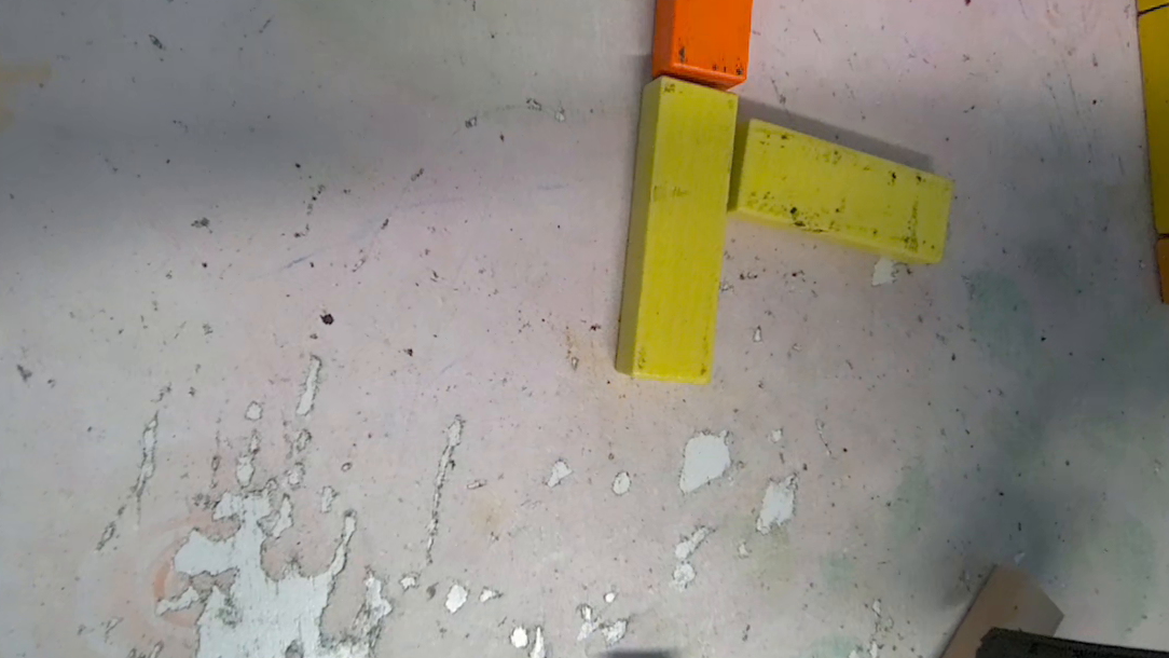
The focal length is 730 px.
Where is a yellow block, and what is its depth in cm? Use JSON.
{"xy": [687, 113], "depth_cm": 23.1}
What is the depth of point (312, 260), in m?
0.21
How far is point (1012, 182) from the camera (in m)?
0.29
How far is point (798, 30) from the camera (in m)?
0.26
